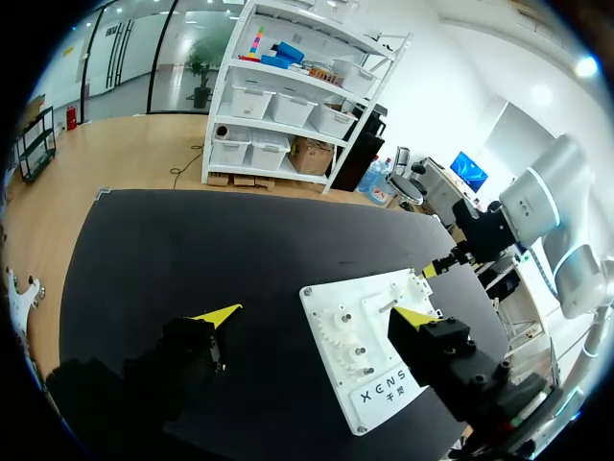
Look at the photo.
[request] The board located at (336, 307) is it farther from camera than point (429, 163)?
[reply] nope
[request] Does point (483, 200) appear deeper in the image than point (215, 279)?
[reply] yep
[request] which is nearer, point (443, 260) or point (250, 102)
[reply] point (443, 260)
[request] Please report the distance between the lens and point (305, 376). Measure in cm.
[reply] 21.6 centimeters
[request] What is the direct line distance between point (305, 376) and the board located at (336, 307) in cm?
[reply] 11.8 centimeters
